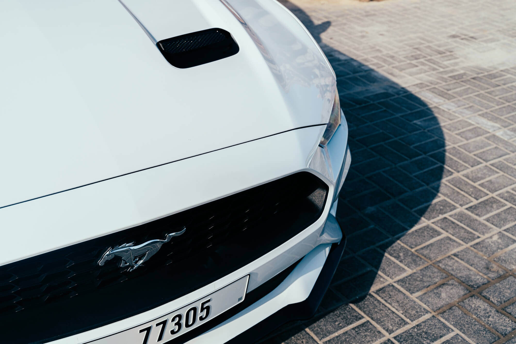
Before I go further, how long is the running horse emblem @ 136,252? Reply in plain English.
It comes to about 0.21 meters.
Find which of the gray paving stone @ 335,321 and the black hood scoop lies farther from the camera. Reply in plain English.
the gray paving stone
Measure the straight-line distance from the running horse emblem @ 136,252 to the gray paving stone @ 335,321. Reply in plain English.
About 0.88 meters, straight-line.
